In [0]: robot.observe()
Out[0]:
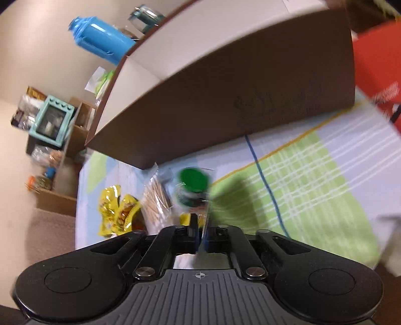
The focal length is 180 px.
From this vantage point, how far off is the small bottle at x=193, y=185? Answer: Depth: 14.3 centimeters.
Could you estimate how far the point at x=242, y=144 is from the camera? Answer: The point at x=242, y=144 sits about 22.6 centimeters away.
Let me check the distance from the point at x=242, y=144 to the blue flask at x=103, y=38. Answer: Looks like 63.9 centimeters.
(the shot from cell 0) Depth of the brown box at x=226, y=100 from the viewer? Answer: It's roughly 15.3 centimeters from the lens.
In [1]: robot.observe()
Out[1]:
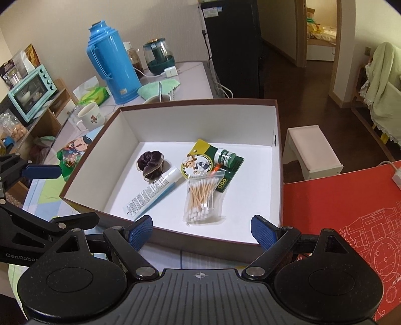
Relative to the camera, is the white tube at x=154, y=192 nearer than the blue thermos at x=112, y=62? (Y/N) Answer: Y
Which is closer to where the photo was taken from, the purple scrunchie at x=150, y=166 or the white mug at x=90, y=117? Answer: the purple scrunchie
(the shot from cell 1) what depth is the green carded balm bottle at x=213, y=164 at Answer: The green carded balm bottle at x=213, y=164 sits about 37.6 centimeters away.
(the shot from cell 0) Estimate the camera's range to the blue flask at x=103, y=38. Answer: The depth is 46.5 centimeters.
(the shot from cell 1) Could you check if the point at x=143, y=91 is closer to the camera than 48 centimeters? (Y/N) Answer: N
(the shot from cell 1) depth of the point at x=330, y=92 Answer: Close to 155.4 centimeters.
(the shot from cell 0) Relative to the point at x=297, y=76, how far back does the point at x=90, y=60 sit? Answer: About 91.9 centimeters further away.
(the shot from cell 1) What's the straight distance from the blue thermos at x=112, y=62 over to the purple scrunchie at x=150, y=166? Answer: Best guess: 45.7 centimeters.
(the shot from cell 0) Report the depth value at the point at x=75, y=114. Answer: The point at x=75, y=114 sits about 120.7 centimeters away.
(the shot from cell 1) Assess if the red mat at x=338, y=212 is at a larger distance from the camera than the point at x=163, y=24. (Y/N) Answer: N
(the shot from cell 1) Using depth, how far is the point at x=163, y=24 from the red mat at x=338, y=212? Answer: They're about 132.0 centimeters apart.
